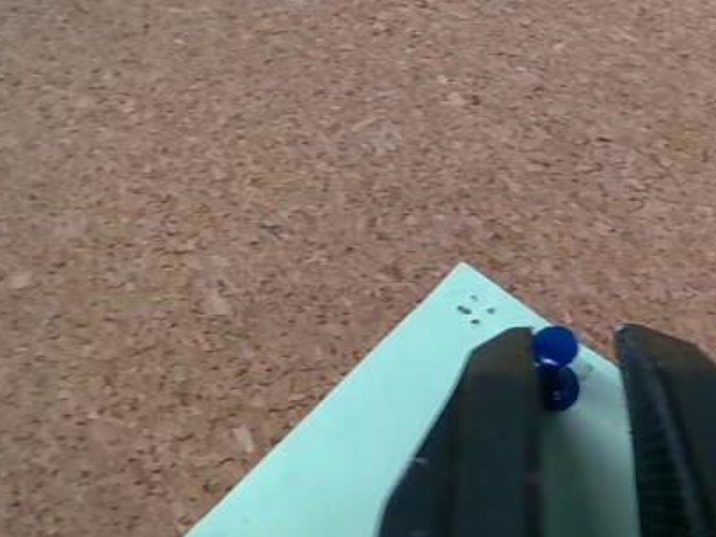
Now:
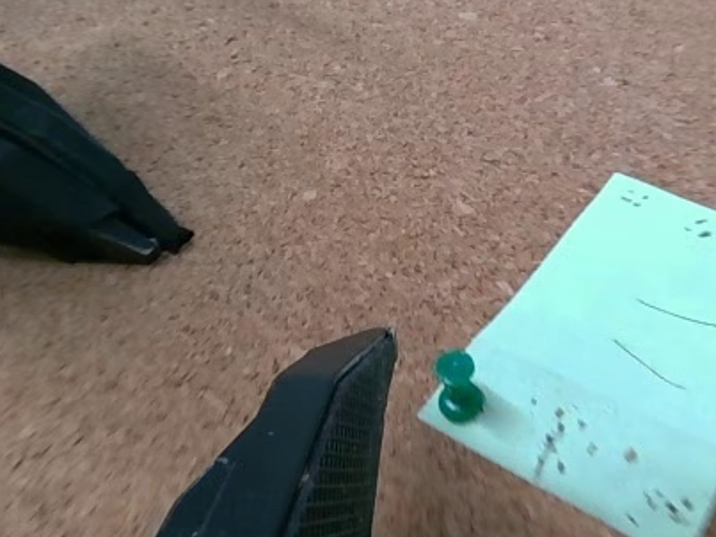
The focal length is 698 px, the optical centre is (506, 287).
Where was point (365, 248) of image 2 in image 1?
[72, 369]
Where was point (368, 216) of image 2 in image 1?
[90, 315]
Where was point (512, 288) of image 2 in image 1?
[253, 443]
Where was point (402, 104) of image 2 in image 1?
[177, 133]
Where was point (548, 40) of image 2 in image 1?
[389, 33]
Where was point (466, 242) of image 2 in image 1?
[208, 362]
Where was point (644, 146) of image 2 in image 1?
[479, 204]
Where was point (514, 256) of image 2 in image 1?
[267, 386]
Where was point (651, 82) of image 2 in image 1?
[510, 100]
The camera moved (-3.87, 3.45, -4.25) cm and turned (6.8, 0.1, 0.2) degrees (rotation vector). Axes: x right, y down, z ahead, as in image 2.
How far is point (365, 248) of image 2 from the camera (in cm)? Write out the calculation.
In image 1: (72, 369)
Lens distortion: small
Without the rotation = (72, 369) rotated by (-6.8, -0.1, -0.2) degrees = (61, 456)
Shift in x = 61 - 365 = -304 px
Pixels from centre = 61 - 506 = -445 px
Depth = (focal length * move right - pixels from centre * move ahead) / shift = (698 * (-3.87) - (-445) * (-4.25)) / (-304) = (-2701.26 - 1891.25) / (-304) = -4592.51 / (-304) = 15.1 cm
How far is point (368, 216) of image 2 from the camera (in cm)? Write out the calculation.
In image 1: (90, 315)
Lens distortion: small
Without the rotation = (90, 315) rotated by (-6.8, -0.1, -0.2) degrees = (84, 400)
Shift in x = 84 - 368 = -284 px
Pixels from centre = 84 - 506 = -422 px
Depth = (focal length * move right - pixels from centre * move ahead) / shift = (698 * (-3.87) - (-422) * (-4.25)) / (-284) = (-2701.26 - 1793.5) / (-284) = -4494.76 / (-284) = 15.8 cm
